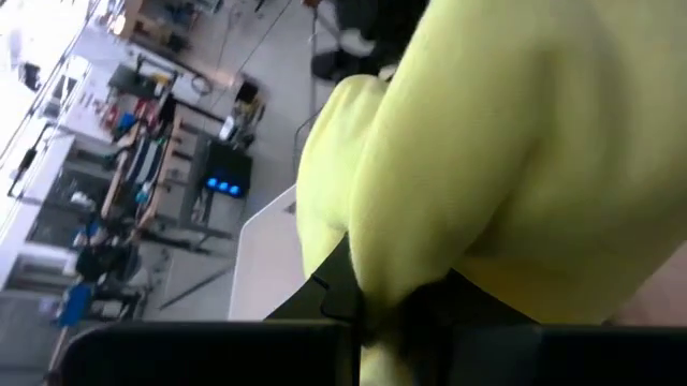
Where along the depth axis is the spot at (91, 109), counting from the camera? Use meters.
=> 3.96 m
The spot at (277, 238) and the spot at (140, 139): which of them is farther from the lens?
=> the spot at (140, 139)
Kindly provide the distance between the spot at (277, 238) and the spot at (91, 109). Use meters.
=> 4.41 m
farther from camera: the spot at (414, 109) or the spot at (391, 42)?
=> the spot at (391, 42)
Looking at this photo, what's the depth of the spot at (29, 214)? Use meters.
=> 3.49 m
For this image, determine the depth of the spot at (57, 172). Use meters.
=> 3.67 m
